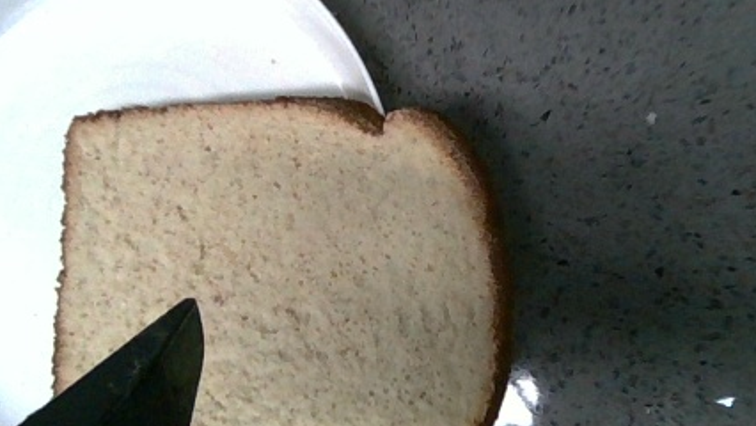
Query: Which way must you shift to be aligned with the round white plate located at (112,11): left or right?
Result: Left.
Query: How deep is the round white plate located at (112,11) relative to the fingertips, in the gripper's pointing direction? Measure in meters.
Result: 0.144m.
